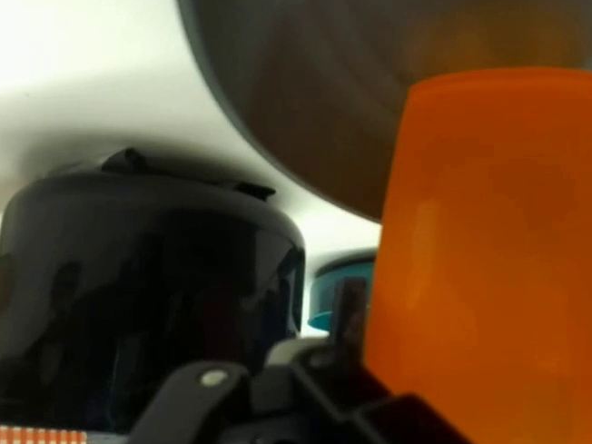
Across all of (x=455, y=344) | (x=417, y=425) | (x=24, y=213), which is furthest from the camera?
(x=24, y=213)

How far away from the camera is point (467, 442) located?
0.089m

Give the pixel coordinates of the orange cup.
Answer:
(518, 259)

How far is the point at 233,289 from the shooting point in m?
0.220

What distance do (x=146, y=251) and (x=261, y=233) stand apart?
3.9cm

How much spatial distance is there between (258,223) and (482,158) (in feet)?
0.355

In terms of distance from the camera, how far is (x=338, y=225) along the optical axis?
0.995 feet

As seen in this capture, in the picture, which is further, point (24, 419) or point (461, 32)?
point (24, 419)

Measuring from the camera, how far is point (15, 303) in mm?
216

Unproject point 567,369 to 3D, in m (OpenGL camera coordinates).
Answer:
(0.053, -0.029, -0.125)

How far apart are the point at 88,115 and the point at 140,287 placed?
0.176 feet

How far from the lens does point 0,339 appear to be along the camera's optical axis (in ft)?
0.704

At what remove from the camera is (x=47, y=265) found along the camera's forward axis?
0.707 ft

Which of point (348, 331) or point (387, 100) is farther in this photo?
point (387, 100)

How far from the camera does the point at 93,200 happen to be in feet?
0.718

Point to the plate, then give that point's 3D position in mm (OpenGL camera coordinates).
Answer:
(305, 32), at (2, 40, -140)

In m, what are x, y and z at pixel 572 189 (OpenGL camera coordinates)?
(0.058, 0.007, -0.135)

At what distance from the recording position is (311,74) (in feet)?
0.498

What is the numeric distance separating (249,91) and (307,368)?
0.055 metres
